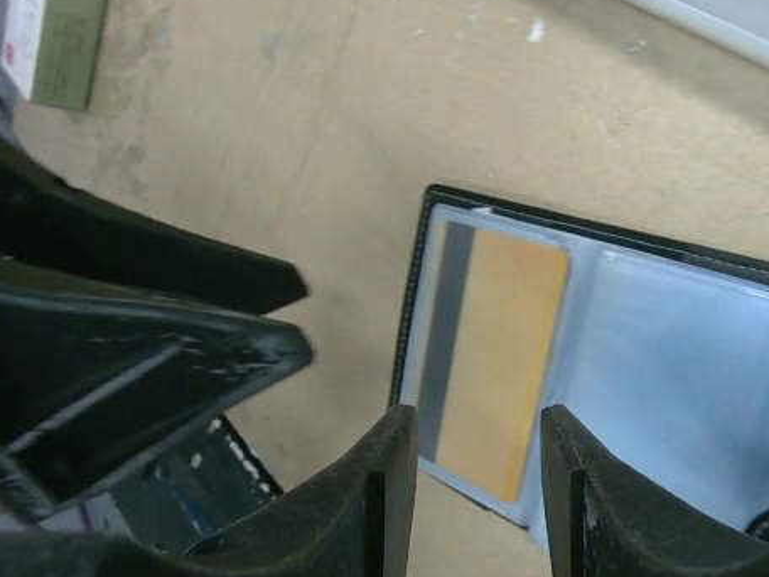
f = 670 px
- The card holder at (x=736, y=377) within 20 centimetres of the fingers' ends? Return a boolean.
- true
